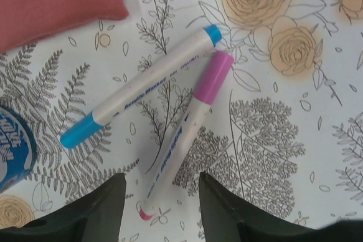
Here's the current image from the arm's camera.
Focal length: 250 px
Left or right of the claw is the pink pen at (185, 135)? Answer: right
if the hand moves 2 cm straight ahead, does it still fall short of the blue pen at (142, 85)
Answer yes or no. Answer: yes
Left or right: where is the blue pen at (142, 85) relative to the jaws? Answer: left
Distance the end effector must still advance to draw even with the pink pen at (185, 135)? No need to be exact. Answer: around 3 cm
